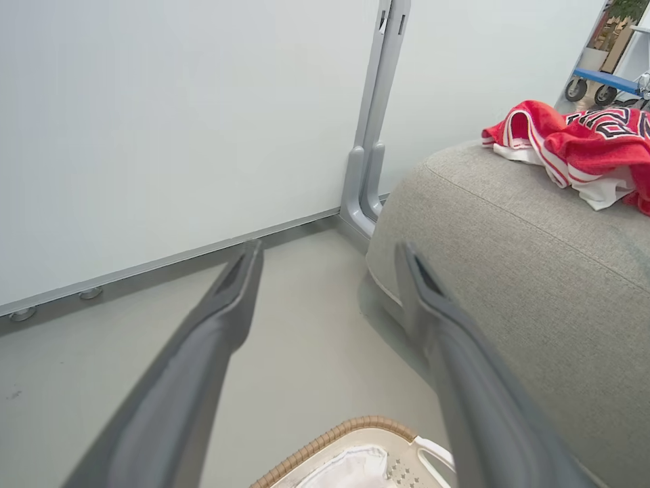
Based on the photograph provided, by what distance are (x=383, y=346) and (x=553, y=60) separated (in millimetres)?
1016

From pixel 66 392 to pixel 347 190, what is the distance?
0.601 meters

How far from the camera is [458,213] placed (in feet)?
1.375

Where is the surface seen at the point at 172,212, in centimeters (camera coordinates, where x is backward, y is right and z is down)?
(-53.5, -24.6, -5.1)

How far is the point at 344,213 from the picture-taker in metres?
0.771

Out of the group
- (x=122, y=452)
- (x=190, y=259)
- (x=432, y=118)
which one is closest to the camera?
(x=122, y=452)

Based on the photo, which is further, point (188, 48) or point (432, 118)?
point (432, 118)

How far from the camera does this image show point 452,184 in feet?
1.433

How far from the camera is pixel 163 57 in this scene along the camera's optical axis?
1.320 feet

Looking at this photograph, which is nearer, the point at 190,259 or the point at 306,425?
the point at 306,425

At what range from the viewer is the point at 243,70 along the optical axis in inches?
18.66

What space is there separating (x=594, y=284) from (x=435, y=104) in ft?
1.910

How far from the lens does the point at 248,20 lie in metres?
0.436

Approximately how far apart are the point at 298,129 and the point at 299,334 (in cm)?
35.8

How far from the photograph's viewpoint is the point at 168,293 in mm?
591

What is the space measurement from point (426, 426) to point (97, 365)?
477 millimetres

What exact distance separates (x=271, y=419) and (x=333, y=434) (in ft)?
0.557

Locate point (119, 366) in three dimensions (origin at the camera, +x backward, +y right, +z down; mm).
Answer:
(-474, -296, 177)

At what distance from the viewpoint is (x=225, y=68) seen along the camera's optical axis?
45.6 centimetres

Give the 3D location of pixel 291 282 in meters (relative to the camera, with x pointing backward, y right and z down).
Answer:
(-0.665, -0.066, 0.077)

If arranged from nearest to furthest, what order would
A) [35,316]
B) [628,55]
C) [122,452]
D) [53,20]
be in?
1. [122,452]
2. [53,20]
3. [35,316]
4. [628,55]

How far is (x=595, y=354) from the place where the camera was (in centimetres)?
32.5

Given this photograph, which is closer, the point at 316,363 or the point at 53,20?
the point at 53,20
